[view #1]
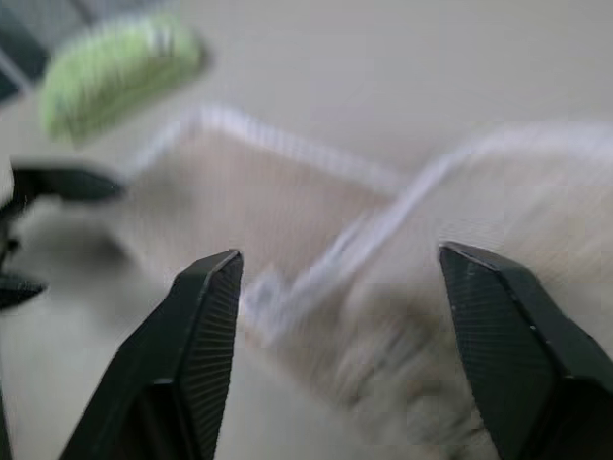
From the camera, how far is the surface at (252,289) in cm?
~19.5 centimeters.
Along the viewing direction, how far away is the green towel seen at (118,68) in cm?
~40.3 centimeters.
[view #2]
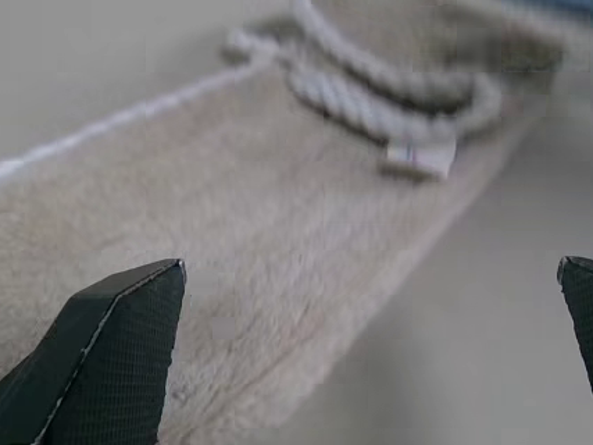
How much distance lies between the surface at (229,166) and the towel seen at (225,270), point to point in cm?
~5.0 centimeters.
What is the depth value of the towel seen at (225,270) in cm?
~15.5 centimeters.
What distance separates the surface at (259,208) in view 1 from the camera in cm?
~23.5 centimeters.
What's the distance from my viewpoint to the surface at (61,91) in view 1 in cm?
~41.0 centimeters.
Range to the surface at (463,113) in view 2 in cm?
~22.8 centimeters.
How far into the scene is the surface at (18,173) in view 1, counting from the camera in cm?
~23.1 centimeters.
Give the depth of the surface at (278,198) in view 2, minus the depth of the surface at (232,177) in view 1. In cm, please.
-8.5 centimeters.
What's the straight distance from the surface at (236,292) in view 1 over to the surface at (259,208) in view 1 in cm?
~14.3 centimeters.
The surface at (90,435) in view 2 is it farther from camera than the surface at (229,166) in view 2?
No.
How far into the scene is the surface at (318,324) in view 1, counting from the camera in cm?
~16.3 centimeters.
